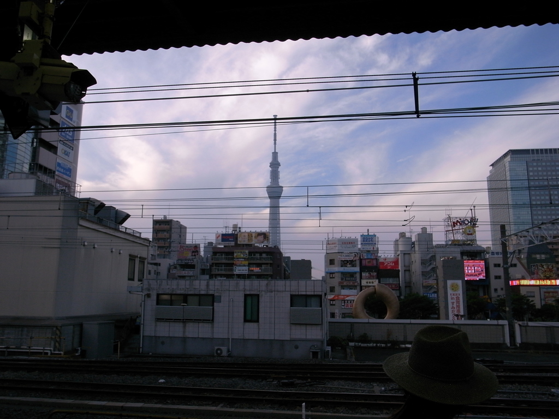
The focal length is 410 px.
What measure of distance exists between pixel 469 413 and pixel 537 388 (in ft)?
13.6

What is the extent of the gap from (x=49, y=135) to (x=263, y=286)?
36.4 meters

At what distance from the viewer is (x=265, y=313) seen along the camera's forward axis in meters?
22.9

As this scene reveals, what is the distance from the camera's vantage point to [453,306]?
44.7 m

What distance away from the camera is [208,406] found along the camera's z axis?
377 inches

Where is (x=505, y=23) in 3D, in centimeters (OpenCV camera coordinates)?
(392, -323, 715)

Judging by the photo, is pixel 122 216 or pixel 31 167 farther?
pixel 31 167

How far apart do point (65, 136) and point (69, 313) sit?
1139 inches

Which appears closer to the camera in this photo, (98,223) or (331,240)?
(98,223)

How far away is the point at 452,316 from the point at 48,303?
3832 cm

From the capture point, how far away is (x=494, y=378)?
7.30 feet

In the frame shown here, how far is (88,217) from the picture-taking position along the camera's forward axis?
1019 inches

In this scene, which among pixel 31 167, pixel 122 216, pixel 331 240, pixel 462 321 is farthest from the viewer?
pixel 331 240

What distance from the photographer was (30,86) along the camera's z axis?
15.8 feet

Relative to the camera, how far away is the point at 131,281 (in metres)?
31.5

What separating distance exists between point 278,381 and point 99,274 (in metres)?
18.4

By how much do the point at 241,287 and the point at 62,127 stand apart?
16.9 meters

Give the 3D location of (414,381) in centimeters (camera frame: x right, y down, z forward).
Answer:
(72, 91, 218)

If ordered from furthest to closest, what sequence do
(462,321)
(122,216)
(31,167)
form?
(31,167) → (122,216) → (462,321)

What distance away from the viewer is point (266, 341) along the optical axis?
2264cm

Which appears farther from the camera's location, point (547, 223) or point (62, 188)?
point (62, 188)

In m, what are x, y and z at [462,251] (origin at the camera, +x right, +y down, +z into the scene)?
(31.15, 7.12, 70.19)

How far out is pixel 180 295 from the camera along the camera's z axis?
23953 mm
